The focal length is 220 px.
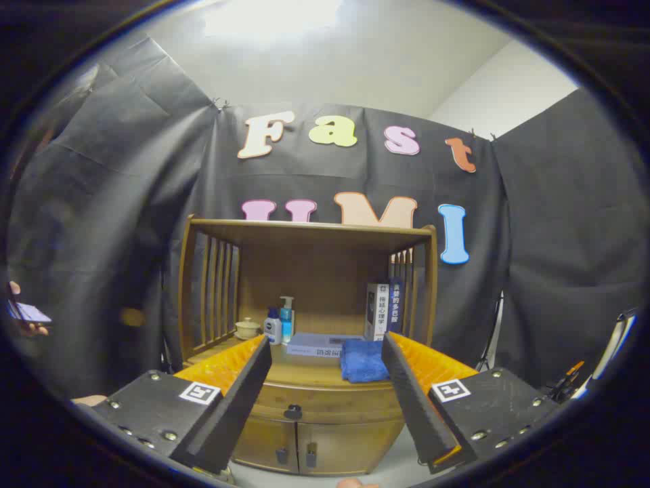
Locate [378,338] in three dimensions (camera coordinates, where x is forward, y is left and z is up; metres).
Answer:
(0.549, -0.148, -0.299)

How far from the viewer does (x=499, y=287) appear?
0.866 m

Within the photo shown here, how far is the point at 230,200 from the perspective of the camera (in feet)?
3.143

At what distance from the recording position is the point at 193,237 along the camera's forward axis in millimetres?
480

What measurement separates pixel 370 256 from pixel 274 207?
1.585 feet

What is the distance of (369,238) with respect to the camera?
542mm

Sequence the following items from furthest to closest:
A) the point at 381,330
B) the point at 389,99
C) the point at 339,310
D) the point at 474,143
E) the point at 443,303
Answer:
the point at 389,99
the point at 474,143
the point at 443,303
the point at 339,310
the point at 381,330

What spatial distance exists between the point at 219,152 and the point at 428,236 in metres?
1.117

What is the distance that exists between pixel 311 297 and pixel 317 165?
28.05 inches

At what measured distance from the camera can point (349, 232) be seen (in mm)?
495

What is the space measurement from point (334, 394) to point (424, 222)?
86.9cm

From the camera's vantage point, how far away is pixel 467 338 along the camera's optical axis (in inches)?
31.88

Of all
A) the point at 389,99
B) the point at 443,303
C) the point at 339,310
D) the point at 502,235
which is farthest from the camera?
the point at 389,99

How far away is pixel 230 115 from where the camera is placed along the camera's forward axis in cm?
112.9

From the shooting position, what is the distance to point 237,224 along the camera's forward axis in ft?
1.540

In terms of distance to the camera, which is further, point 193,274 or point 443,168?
point 443,168

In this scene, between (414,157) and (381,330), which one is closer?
(381,330)

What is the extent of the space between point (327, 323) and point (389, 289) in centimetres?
28.0

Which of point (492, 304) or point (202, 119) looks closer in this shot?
point (492, 304)

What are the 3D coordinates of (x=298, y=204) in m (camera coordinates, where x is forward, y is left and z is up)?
(0.958, 0.115, 0.200)

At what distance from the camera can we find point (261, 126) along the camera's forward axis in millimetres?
1106

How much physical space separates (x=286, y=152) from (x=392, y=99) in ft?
4.238

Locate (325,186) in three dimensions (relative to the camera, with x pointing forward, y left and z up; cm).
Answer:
(99.2, 0.0, 30.3)
